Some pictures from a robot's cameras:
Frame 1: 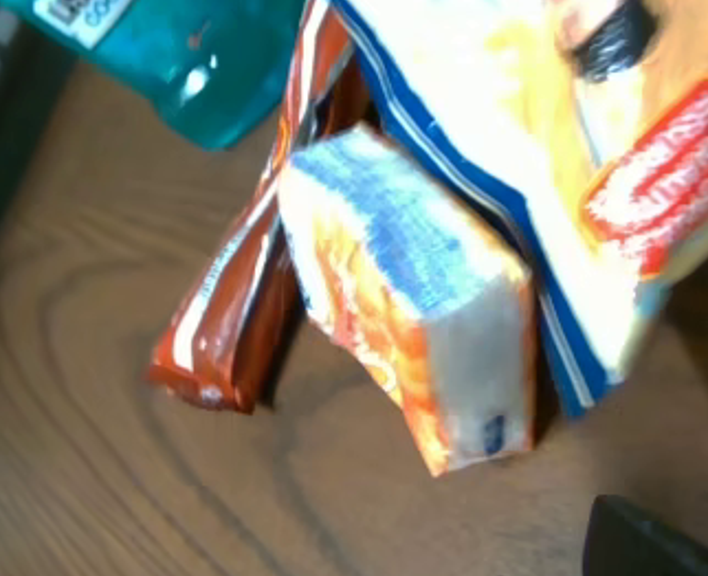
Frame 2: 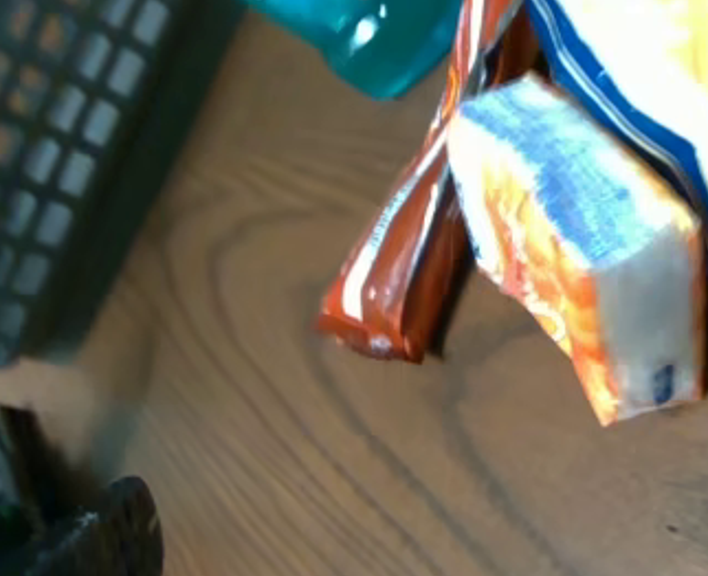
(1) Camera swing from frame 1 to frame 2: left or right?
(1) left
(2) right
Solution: 1
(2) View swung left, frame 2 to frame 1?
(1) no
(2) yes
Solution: 1
